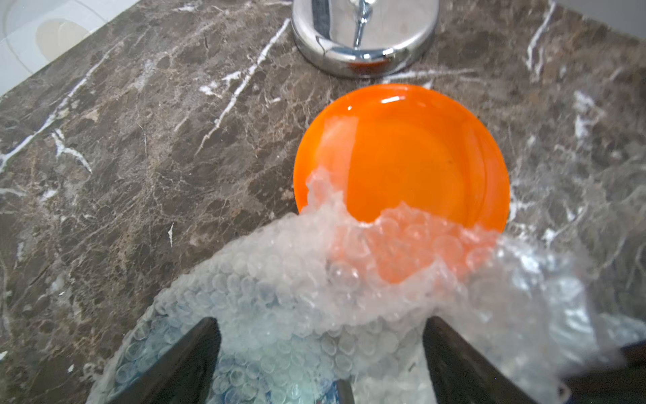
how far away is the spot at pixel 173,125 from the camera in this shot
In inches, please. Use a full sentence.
From where the picture was taken, the spot at pixel 173,125 is about 8.5 inches away.
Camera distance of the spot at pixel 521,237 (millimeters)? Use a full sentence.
From the lens, the spot at pixel 521,237 is about 161 millimeters away.
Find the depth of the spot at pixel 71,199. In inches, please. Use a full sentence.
The camera is separated from the spot at pixel 71,199 by 7.8 inches.
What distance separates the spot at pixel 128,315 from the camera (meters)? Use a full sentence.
The spot at pixel 128,315 sits 0.165 meters from the camera.
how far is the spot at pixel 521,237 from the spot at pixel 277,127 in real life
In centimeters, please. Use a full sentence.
The spot at pixel 521,237 lies at a distance from the spot at pixel 277,127 of about 20.8 centimeters.
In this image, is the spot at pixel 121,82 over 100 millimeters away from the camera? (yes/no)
yes
